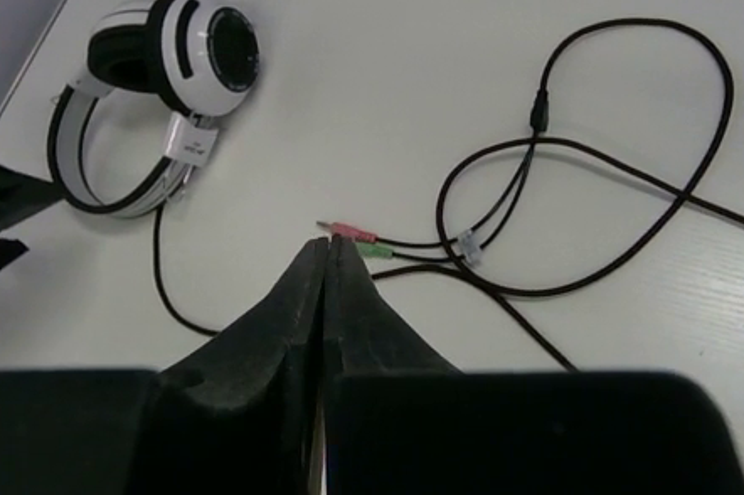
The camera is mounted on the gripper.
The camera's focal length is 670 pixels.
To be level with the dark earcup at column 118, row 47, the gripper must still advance 32 cm.
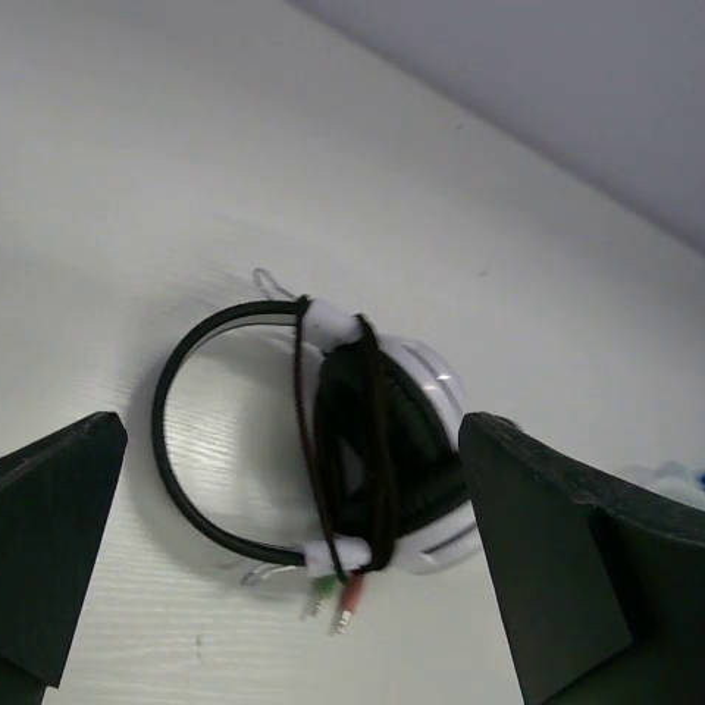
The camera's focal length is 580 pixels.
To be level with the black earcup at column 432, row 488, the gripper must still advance 5 cm.
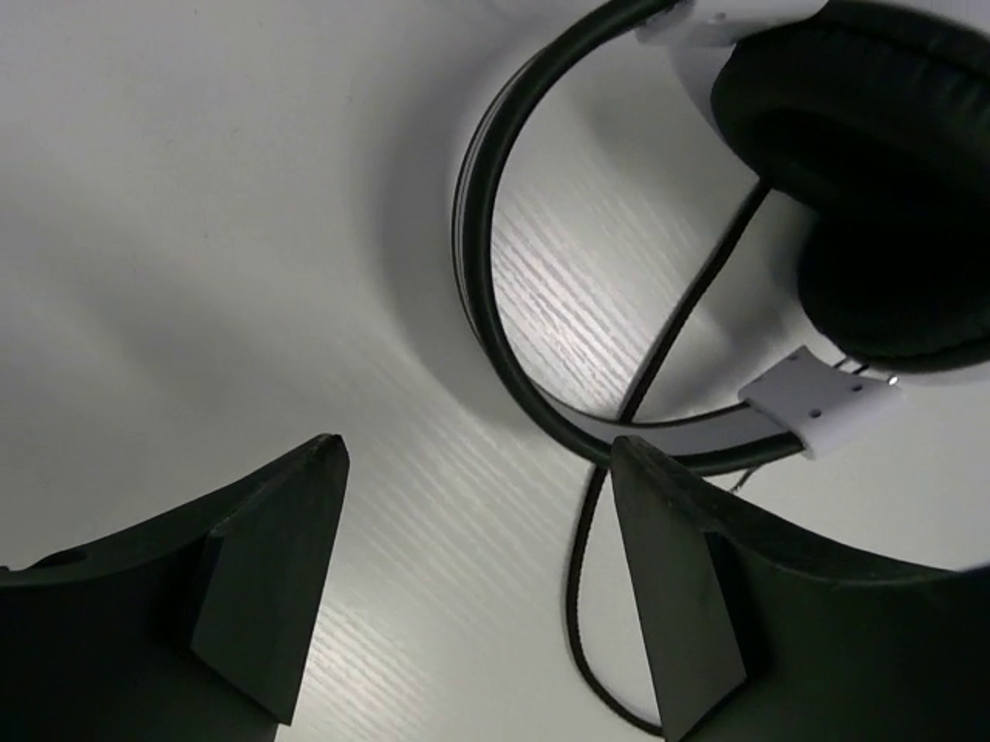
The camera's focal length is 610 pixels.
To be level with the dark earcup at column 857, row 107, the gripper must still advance 6 cm.
